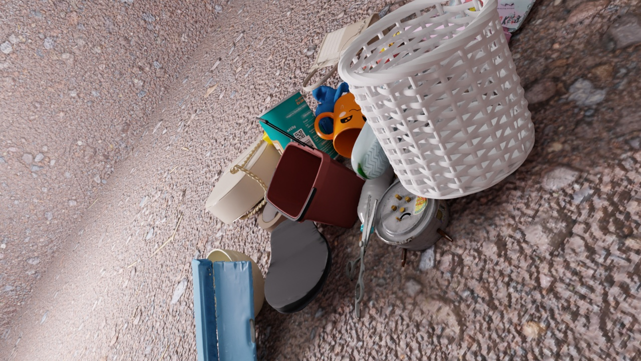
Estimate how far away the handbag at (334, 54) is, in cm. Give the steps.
Edges: (374, 14), (307, 91)
Actual span parallel to the image plane: about 22.6 cm
Span in pixels = sqrt((374 - 307)^2 + (91 - 14)^2) = 102 px
Focal length: about 460 px
Distance = focal length * actual span / span in pixels = 460 * 22.6 / 102 = 101.9 cm
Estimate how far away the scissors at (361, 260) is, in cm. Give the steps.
Edges: (373, 199), (356, 316)
Actual span parallel to the image plane: about 16.9 cm
Span in pixels = sqrt((373 - 356)^2 + (316 - 199)^2) = 118 px
Distance = focal length * actual span / span in pixels = 460 * 16.9 / 118 = 65.9 cm
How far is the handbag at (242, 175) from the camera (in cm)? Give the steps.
Edges: (271, 142), (218, 218)
Actual span parallel to the image plane: about 20.8 cm
Span in pixels = sqrt((271 - 218)^2 + (218 - 142)^2) = 93 px
Distance = focal length * actual span / span in pixels = 460 * 20.8 / 93 = 102.9 cm
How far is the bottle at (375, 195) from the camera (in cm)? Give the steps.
Edges: (392, 167), (358, 217)
Actual span parallel to the image plane: about 9.4 cm
Span in pixels = sqrt((392 - 358)^2 + (217 - 167)^2) = 60 px
Distance = focal length * actual span / span in pixels = 460 * 9.4 / 60 = 72.1 cm
